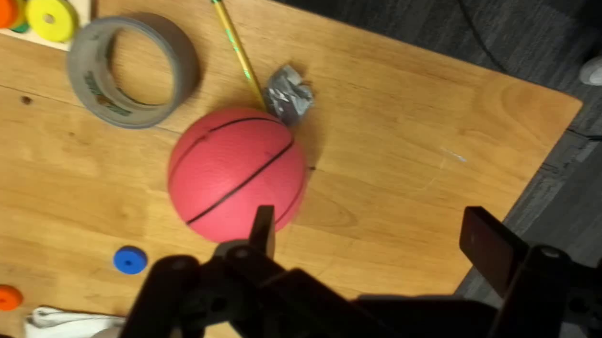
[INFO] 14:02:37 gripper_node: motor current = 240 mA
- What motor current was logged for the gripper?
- The logged motor current was 240 mA.
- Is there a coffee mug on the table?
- No, there's no mug.
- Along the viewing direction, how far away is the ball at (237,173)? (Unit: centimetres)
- 25.9 cm
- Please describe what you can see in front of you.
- I'm looking down at a wooden table with a reddish ball, a roll of grey tape, a pencil, a crumpled silvery piece and some small colourful discs on it. A white cloth-like item lies near the lower left, and a dark floor shows beyond the table's edge. My black gripper is visible at the bottom of the view.
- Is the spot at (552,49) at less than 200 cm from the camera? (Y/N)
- Y
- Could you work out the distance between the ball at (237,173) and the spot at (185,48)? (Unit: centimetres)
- 12.5 cm
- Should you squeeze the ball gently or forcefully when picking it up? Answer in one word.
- Gently
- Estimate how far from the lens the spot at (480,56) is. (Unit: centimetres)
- 122.8 cm
